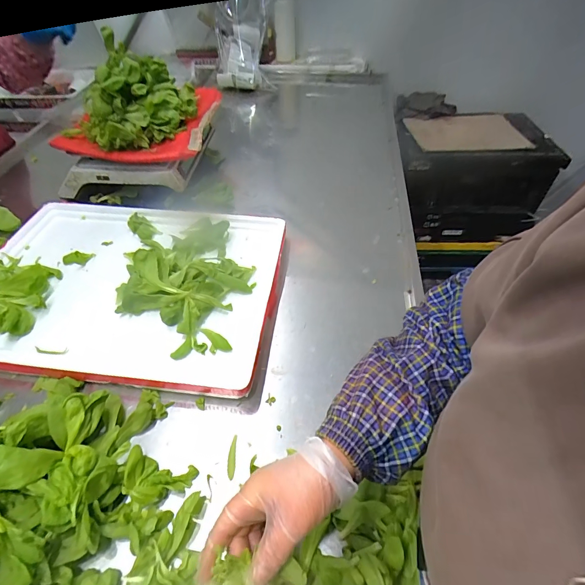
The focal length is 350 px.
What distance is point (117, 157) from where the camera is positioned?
764mm

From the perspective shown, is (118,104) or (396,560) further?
(118,104)

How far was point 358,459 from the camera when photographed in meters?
0.310

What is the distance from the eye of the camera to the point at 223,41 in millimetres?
1369

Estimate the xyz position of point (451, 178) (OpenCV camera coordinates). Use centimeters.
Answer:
(57.8, -41.5, 128.3)

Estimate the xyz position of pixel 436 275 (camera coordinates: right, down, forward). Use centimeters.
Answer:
(73.1, -8.5, 179.5)

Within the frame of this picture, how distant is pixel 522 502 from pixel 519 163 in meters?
1.376

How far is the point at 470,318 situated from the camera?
12.07 inches

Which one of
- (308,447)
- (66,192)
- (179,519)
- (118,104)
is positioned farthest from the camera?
(66,192)

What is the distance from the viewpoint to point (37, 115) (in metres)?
1.438

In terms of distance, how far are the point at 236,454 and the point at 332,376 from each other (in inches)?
6.94

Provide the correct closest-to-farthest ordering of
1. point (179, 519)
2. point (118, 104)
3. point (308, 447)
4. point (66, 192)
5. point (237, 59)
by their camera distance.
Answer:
point (308, 447) < point (179, 519) < point (118, 104) < point (66, 192) < point (237, 59)

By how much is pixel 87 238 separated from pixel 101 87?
1.066ft

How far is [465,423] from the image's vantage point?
0.228m

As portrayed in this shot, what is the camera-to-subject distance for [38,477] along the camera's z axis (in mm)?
375

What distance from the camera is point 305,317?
614 mm

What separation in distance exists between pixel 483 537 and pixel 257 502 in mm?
176

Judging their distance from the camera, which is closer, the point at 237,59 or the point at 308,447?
the point at 308,447

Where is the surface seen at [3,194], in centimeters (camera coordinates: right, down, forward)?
(-86.7, -29.3, 106.2)

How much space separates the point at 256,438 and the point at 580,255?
1.343 ft

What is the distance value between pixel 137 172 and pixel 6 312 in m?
0.384

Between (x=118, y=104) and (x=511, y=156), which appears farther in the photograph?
(x=511, y=156)

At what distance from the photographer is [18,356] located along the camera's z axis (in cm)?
52.8
